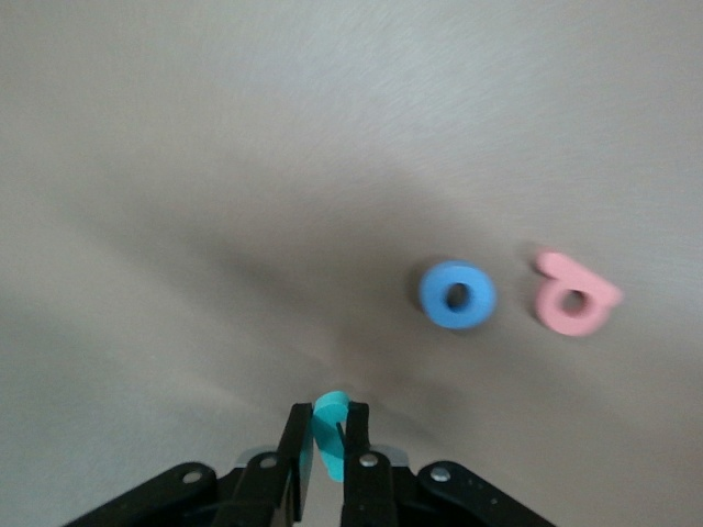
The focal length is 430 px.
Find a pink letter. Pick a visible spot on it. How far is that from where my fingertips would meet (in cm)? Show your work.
Where the fingertips would meet: pixel (328, 429), depth ≈ 16.4 cm
Pink letter: pixel (569, 277), depth ≈ 14.7 cm
Ahead = object depth - fingertip depth = 14.7 - 16.4 = -1.7 cm
Right of the fingertips ≈ 8.5 cm
Down from the fingertips ≈ -5.9 cm
Straight-line distance = √(ahead² + right² + down²) = √((-1.7)² + 8.5² + (-5.9)²) = 10.5 cm
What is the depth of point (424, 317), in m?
0.16
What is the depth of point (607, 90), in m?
0.14
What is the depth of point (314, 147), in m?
0.15
